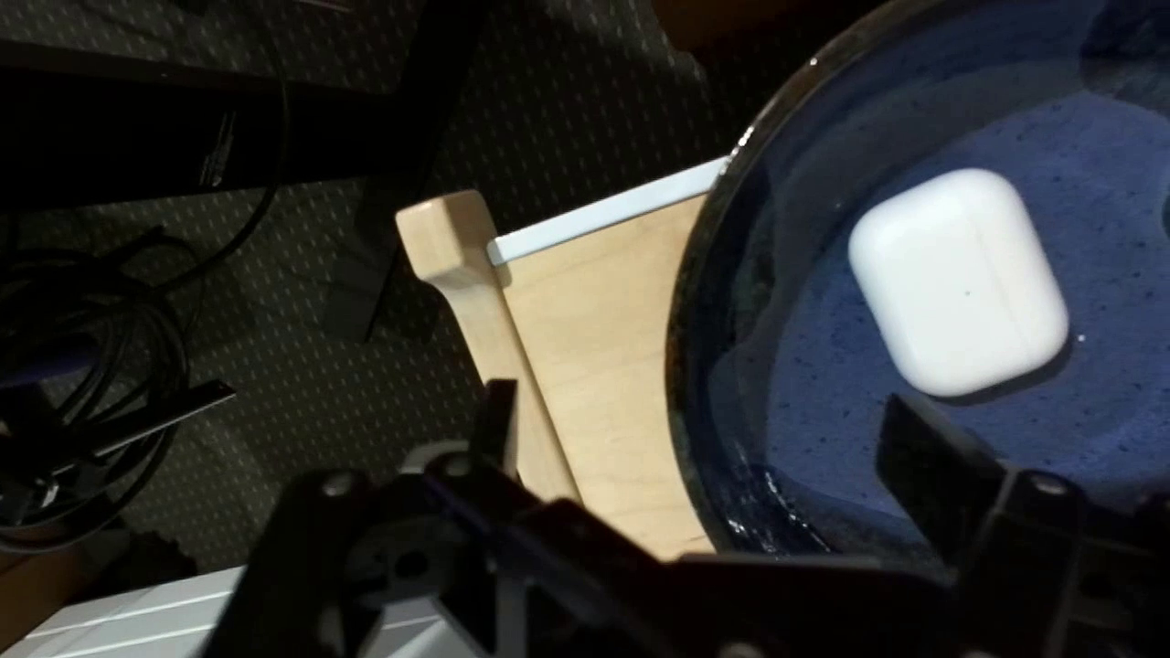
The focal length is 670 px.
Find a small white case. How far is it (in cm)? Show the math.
Pixel: (960, 284)
Opposite edges: (916, 185), (1001, 383)
Size in pixels = √((1001 − 916)² + (383 − 185)²) = 215 px
True size ≈ 6.4 cm
Distance from the camera = focal length × true size ÷ size in pixels = 670 × 6.4 ÷ 215 = 19.9 cm
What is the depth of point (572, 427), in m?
0.246
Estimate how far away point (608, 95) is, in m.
0.908
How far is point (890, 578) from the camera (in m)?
0.093
